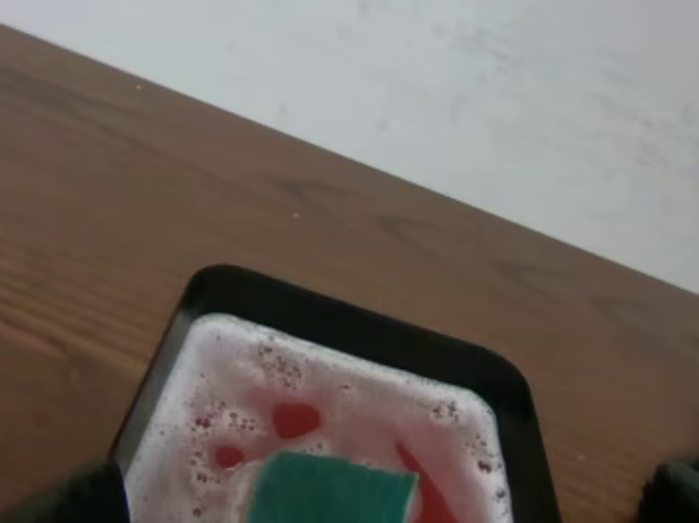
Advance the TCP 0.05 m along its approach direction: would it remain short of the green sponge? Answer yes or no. yes
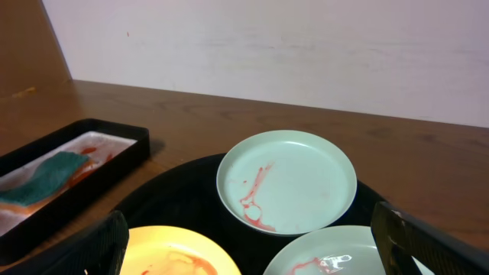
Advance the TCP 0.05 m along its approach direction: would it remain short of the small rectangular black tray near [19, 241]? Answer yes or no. yes
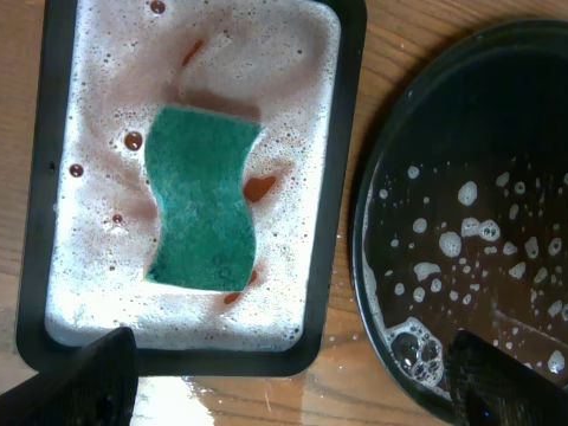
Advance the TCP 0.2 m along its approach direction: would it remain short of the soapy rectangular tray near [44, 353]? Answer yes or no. no
